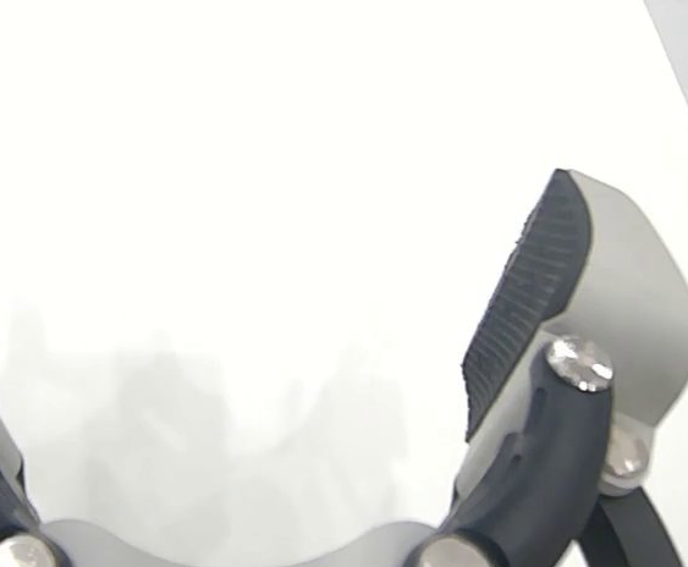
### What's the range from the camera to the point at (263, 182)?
Around 22.6 centimetres

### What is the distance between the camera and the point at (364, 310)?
Around 22.0 centimetres

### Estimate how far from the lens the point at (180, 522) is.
Around 18.3 centimetres

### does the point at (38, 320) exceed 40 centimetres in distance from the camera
No

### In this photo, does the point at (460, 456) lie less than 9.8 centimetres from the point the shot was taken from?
No

